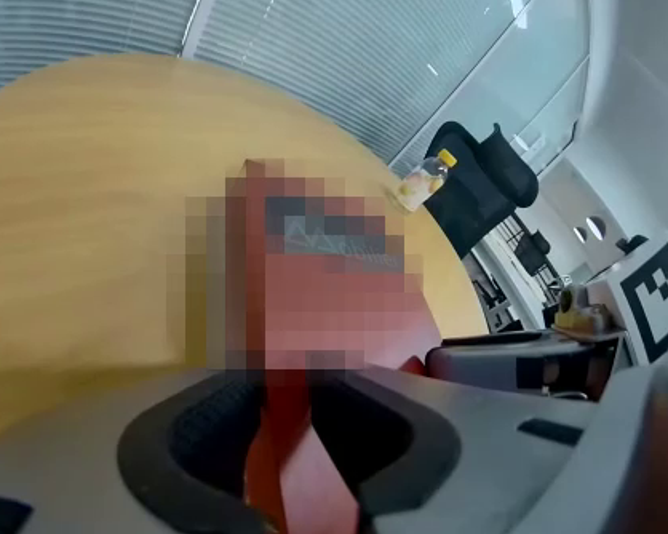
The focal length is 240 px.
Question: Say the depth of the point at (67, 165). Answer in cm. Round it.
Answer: The point at (67, 165) sits about 13 centimetres away.

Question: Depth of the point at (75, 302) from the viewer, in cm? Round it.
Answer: Approximately 10 centimetres.

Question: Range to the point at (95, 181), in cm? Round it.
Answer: Its depth is about 15 centimetres.

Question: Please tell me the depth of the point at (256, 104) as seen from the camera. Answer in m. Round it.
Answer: It's about 0.46 metres away.

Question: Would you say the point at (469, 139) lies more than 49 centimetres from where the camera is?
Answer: Yes.

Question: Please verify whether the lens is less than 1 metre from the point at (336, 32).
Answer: Yes.

